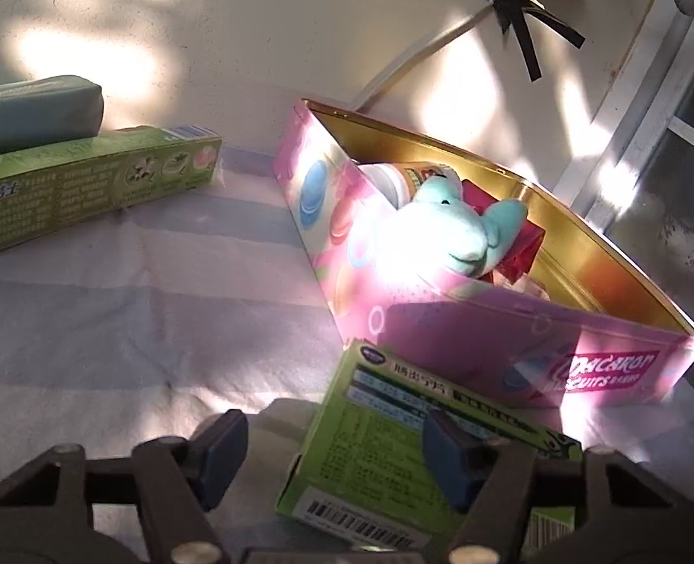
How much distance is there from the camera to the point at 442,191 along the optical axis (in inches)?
12.31

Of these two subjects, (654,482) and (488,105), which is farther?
(488,105)

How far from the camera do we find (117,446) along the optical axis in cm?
14.1

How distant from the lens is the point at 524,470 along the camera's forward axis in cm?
8.8

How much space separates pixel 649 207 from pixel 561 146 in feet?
0.525

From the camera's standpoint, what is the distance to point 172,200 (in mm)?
298

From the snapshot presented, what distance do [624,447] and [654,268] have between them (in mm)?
425

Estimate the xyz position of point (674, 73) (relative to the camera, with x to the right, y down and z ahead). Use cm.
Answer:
(48.1, -31.4, 52.1)

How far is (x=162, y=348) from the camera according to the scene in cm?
18.7

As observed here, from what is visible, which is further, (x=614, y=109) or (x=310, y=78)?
(x=614, y=109)

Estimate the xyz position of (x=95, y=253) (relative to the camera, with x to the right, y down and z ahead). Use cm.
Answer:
(-12.9, -1.6, 21.8)

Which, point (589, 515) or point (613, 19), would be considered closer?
point (589, 515)

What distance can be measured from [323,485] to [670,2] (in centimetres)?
75.5

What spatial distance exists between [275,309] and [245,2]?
0.956ft

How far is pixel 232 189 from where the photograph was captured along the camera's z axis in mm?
351

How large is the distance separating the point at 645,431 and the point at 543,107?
442 mm

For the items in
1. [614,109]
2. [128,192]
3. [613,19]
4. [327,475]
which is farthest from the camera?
[614,109]

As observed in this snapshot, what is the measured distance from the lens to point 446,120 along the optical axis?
524 mm

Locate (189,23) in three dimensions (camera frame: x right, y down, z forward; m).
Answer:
(-0.135, -0.228, 0.350)

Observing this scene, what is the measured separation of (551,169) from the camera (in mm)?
646

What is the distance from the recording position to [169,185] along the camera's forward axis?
0.300m

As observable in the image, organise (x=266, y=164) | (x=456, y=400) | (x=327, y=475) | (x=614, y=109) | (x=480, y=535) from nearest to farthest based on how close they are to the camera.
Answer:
(x=480, y=535), (x=327, y=475), (x=456, y=400), (x=266, y=164), (x=614, y=109)

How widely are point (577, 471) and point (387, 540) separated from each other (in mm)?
70
